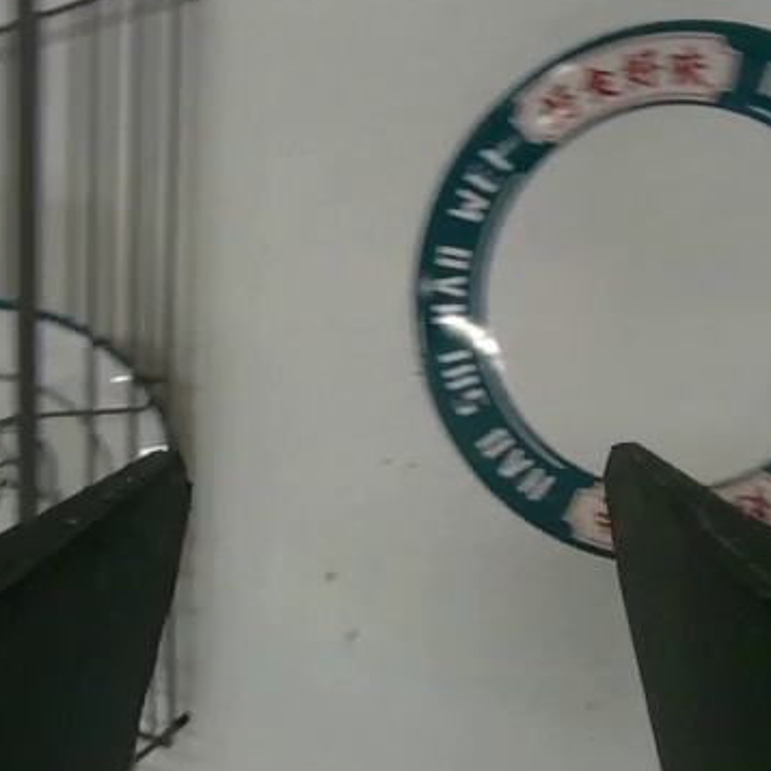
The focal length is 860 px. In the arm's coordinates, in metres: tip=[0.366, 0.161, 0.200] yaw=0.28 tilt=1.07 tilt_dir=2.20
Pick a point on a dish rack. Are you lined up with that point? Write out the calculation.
Dish rack: pixel (55, 143)
Where the gripper would land, going straight down: (679, 444)
Offset right in the image: about -0.332 m
Offset up in the image: about 0.167 m
Image right, in the arm's axes = (cos(yaw), sin(yaw)) = (cos(0.28), sin(0.28)) = (0.961, 0.276)
Image up, in the arm's axes = (-sin(yaw), cos(yaw)) = (-0.276, 0.961)
Move = offset right * image right + offset up * image up = -0.332 * (0.961, 0.276) + 0.167 * (-0.276, 0.961) = (-0.365, 0.069) m
New position = tip + move = (0.366, 0.161) + (-0.365, 0.069) = (0.001, 0.230) m
Distance to move = sqrt((-0.365)^2 + 0.069^2) = 0.371 m
Lined up (within 0.02 m)? 0.371 >= 0.02, so no
